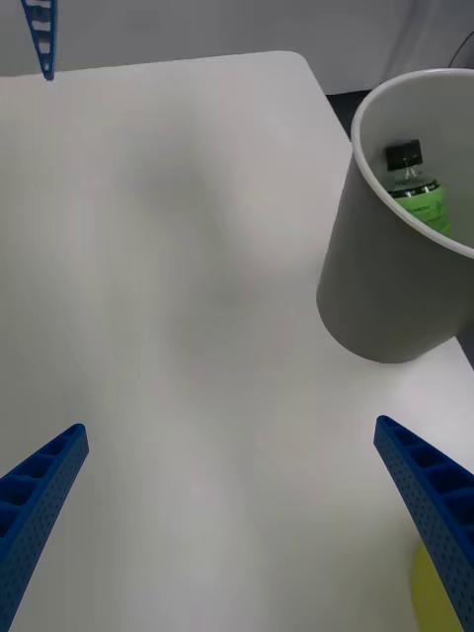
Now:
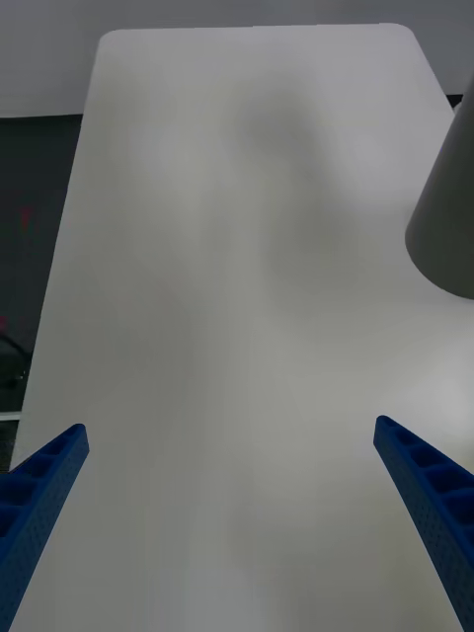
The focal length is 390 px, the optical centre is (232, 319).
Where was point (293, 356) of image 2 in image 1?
[210, 460]
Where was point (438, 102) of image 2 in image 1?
[337, 136]
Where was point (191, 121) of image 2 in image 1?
[77, 186]
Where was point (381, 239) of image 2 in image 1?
[292, 303]
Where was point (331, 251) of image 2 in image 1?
[241, 325]
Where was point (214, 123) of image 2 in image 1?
[104, 186]
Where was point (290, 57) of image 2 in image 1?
[182, 97]
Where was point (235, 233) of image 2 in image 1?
[136, 319]
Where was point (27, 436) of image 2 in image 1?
out of view
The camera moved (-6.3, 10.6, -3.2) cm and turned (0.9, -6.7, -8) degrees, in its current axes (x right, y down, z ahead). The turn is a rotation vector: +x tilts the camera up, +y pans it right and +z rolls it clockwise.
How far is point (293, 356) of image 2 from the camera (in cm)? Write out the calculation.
In image 1: (210, 460)
Lens distortion: small
Without the rotation = (210, 460) rotated by (-0.9, 6.7, 8) degrees = (236, 465)
Shift in y = 465 − 356 = 109 px
Pixels from centre = 465 − 319 = 146 px
Depth = (focal length × move down − pixels from centre × move ahead) ÷ shift = (390 × 10.6 − 146 × (-3.2)) ÷ 109 = (4134 − (-467.2)) ÷ 109 = 4601.2 ÷ 109 = 42.2 cm
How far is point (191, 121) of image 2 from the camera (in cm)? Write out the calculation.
In image 1: (77, 186)
Lens distortion: small
Without the rotation = (77, 186) rotated by (-0.9, 6.7, 8) degrees = (147, 181)
Shift in y = 181 − 121 = 60 px
Pixels from centre = 181 − 319 = -138 px
Depth = (focal length × move down − pixels from centre × move ahead) ÷ shift = (390 × 10.6 − (-138) × (-3.2)) ÷ 60 = (4134 − 441.6) ÷ 60 = 3692.4 ÷ 60 = 61.5 cm
